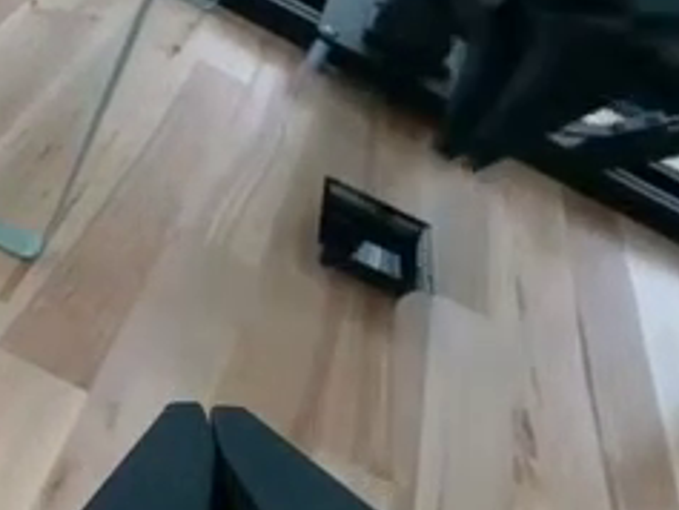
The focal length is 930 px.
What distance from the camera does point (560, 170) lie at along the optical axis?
0.669 metres

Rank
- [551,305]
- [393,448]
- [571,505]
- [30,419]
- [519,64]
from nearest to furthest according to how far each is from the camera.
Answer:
[30,419], [393,448], [571,505], [519,64], [551,305]

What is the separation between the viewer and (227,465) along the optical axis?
8.7cm

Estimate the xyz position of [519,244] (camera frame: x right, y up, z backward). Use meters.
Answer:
(0.100, 0.005, -0.574)

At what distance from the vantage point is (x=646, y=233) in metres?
0.677

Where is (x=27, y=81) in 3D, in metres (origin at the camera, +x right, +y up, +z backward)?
(-0.156, 0.088, -0.449)

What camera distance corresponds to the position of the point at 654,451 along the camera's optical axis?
1.581ft

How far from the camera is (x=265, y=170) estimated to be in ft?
1.636

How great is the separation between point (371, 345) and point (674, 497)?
157 mm

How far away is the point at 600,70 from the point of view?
17.14 inches

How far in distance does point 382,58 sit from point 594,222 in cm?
17.3

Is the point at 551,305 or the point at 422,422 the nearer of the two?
the point at 422,422

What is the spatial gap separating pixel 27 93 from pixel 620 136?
1.304 feet

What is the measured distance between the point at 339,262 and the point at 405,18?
9.09 inches

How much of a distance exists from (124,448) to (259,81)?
31.1cm

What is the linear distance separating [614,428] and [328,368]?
0.158m

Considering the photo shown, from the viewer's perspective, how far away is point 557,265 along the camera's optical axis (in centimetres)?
57.8

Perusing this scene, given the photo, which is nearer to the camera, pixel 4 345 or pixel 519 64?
pixel 4 345

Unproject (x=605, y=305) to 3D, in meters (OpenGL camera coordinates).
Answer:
(0.146, -0.029, -0.570)

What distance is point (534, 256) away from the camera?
57.4cm

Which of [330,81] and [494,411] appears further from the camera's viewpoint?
[330,81]

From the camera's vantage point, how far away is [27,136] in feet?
1.368

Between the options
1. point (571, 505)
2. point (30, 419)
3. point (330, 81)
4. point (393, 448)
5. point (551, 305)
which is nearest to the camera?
point (30, 419)
